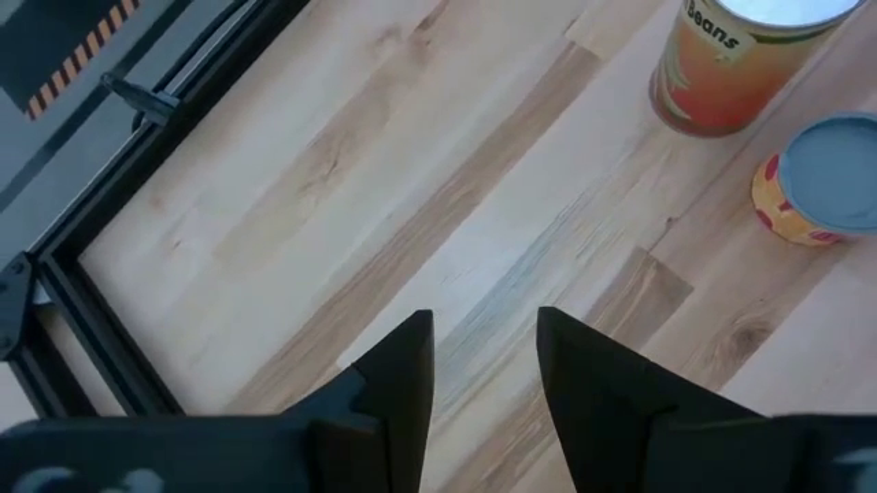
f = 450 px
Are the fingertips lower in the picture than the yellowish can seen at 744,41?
Yes.
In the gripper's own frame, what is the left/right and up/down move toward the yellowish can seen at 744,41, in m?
The sideways and vertical offset from the gripper's axis to the yellowish can seen at 744,41 is 0.122 metres to the right and 0.076 metres up.
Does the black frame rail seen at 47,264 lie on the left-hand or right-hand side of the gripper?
That's left.
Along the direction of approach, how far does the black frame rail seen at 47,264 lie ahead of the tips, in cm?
Approximately 22.7 centimetres.
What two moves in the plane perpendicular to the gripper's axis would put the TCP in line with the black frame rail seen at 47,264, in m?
The alignment correction needed for the black frame rail seen at 47,264 in the gripper frame is 0.326 metres to the left and 0.074 metres down.
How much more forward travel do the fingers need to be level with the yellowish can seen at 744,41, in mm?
117 millimetres in the pointing direction.
